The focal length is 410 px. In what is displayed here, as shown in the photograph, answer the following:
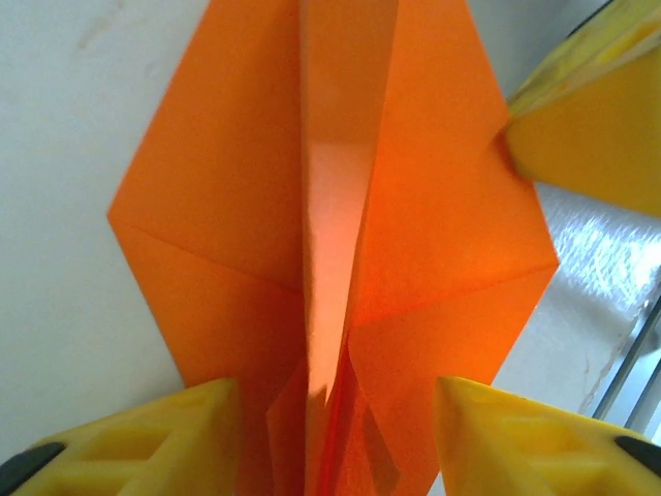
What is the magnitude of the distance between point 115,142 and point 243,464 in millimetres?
82

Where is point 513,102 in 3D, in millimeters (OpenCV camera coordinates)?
(54, -42, 118)

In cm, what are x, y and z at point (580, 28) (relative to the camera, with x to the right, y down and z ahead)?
(7.6, -6.6, 12.2)

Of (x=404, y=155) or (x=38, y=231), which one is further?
(x=404, y=155)

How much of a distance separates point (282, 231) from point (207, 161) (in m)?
0.024

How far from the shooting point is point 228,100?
0.095 m

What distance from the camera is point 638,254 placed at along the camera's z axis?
0.642 ft

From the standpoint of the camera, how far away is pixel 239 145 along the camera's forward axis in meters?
0.097

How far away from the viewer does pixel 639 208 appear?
0.081m

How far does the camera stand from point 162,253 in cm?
9.1

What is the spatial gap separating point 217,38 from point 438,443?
10.5 centimetres

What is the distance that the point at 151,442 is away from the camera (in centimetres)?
7.3

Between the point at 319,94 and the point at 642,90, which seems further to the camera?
the point at 319,94

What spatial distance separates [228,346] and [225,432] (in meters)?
0.022

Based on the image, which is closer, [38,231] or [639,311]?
[38,231]

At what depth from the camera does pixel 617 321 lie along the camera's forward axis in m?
0.192

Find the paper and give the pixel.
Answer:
(341, 207)

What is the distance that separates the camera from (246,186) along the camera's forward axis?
9.8 centimetres
